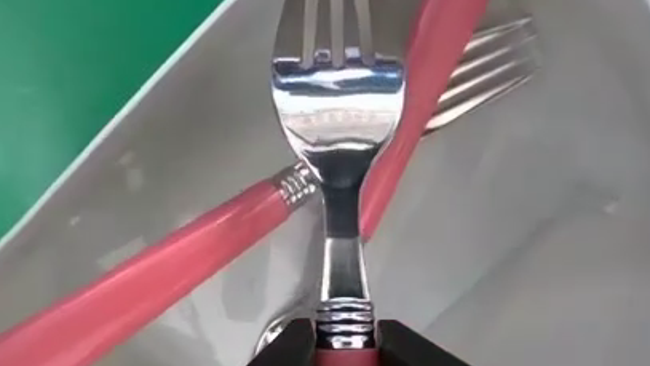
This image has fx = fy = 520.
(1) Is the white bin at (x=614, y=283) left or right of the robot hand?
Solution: Right
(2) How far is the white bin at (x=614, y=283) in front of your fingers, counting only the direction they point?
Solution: 7.6 centimeters
